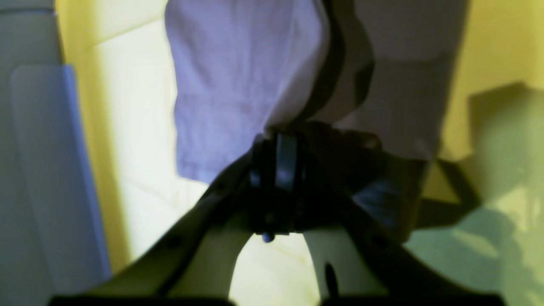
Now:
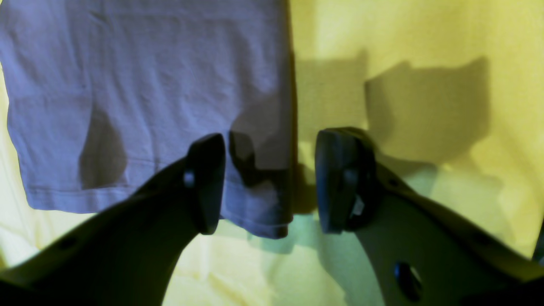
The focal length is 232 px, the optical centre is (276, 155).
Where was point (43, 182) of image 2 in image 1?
[193, 159]
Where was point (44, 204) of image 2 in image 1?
[189, 175]
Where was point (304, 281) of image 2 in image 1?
hidden
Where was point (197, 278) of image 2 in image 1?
[304, 260]
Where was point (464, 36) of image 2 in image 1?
out of view
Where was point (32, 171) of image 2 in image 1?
[186, 150]
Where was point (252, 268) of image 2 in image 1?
hidden
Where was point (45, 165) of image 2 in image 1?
[198, 148]
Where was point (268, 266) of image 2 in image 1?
hidden
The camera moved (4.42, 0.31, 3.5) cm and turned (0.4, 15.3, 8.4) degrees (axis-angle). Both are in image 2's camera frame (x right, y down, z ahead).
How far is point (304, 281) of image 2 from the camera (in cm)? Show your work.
In image 1: hidden, so can't triangulate
Depth by eye ≈ 14.9 cm
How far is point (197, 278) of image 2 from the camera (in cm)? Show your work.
In image 1: (304, 260)
Lens distortion: small
Corrected for the turn = (304, 260) rotated by (-0.4, -15.3, -8.4) degrees = (257, 261)
Shift in x = 257 − 197 = 60 px
Pixels from centre = 257 − 276 = -19 px
Depth = (focal length × move right − pixels from centre × move ahead) / shift = (232 × 4.42 − (-19) × 3.5) / 60 = (1025.44 − (-66.5)) / 60 = 1091.94 / 60 = 18.2 cm
